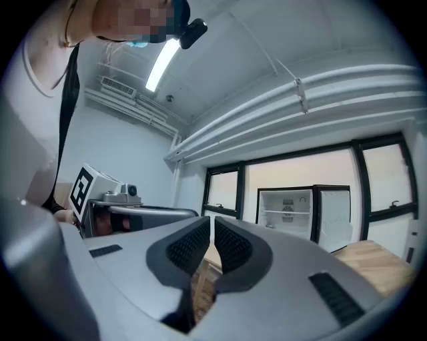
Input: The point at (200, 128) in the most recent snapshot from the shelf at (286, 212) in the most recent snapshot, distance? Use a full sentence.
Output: The direct distance between the point at (200, 128) in the most recent snapshot and the shelf at (286, 212) in the most recent snapshot works out to 2.29 m.
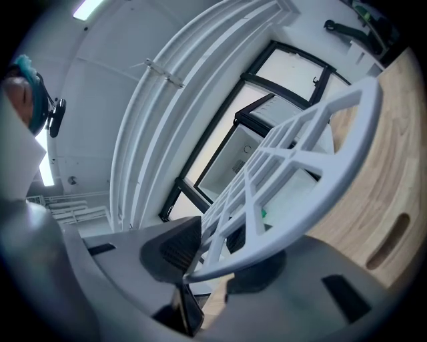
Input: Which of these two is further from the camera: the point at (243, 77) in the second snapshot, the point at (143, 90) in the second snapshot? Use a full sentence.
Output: From the camera's viewpoint, the farther of the point at (243, 77) in the second snapshot and the point at (143, 90) in the second snapshot is the point at (243, 77) in the second snapshot.
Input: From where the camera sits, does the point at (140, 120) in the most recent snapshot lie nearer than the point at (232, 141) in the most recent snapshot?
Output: nope
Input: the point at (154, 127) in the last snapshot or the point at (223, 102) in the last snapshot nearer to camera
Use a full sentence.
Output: Of the point at (154, 127) in the last snapshot and the point at (223, 102) in the last snapshot, the camera is closer to the point at (154, 127) in the last snapshot.
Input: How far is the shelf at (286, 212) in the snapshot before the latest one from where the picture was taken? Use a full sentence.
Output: The z-distance from the camera to the shelf at (286, 212) in the snapshot before the latest one is 0.67 m.
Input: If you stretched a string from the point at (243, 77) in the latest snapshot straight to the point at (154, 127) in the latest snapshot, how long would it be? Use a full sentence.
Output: The vector from the point at (243, 77) in the latest snapshot to the point at (154, 127) in the latest snapshot has a length of 1.19 m.
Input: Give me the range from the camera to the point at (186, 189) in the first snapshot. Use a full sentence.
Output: The depth at the point at (186, 189) in the first snapshot is 2.25 m.
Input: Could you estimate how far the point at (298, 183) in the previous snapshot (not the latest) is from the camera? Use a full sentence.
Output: Seen from the camera, the point at (298, 183) in the previous snapshot (not the latest) lies at a depth of 1.04 m.
